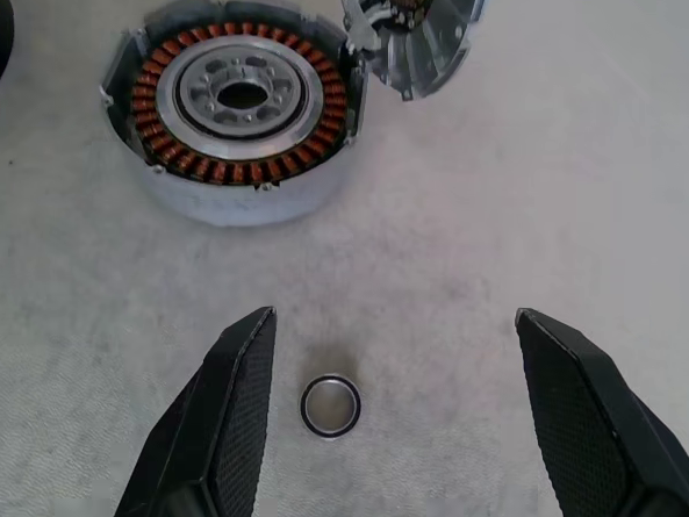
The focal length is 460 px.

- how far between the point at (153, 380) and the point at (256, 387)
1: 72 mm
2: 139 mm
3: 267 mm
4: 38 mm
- 1
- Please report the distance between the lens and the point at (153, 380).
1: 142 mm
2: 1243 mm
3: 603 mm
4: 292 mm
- 1
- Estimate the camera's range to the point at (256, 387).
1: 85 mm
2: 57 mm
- 1
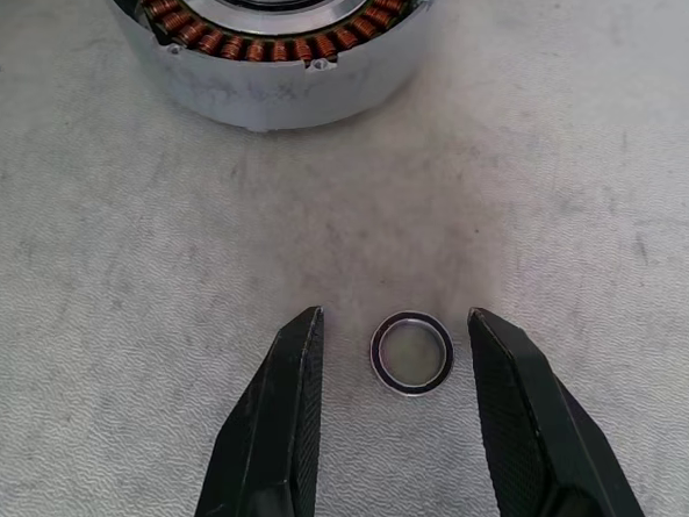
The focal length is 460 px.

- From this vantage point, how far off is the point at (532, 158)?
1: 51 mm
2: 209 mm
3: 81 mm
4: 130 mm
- 4
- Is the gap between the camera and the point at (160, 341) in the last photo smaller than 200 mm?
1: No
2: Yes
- 2
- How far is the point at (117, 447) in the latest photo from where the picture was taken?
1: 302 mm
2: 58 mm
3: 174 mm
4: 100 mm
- 4
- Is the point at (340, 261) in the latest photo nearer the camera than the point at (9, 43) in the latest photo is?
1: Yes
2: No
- 1
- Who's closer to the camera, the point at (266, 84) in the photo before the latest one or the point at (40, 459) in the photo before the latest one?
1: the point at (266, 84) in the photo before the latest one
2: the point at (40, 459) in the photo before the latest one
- 2
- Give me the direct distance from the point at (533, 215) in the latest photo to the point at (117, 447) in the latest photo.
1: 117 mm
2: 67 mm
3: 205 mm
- 1
